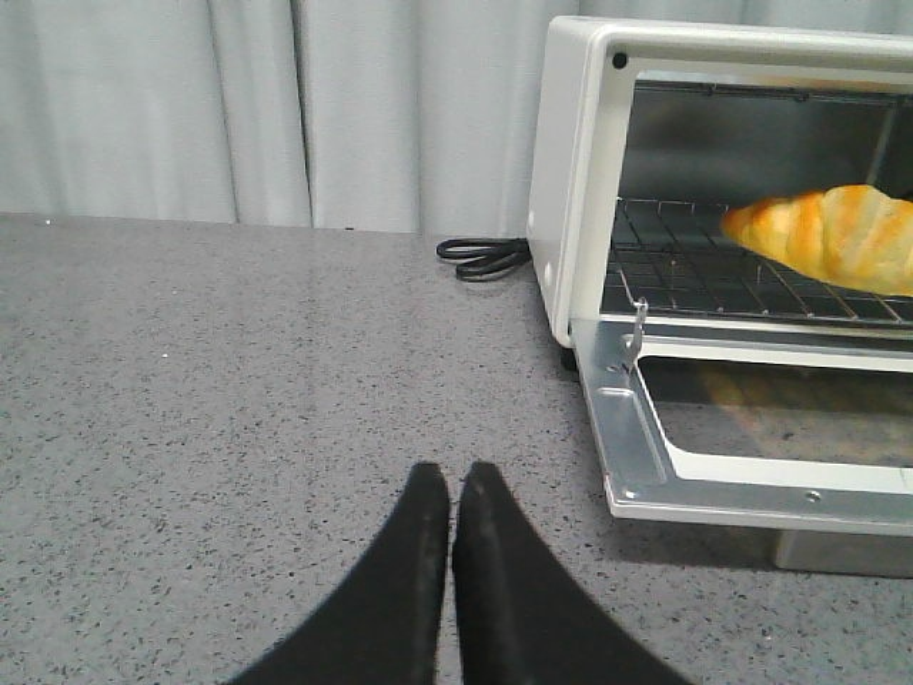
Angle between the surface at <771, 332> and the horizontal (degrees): 4
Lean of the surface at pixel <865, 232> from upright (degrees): 26
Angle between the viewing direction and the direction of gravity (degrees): 63
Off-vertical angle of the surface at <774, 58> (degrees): 34
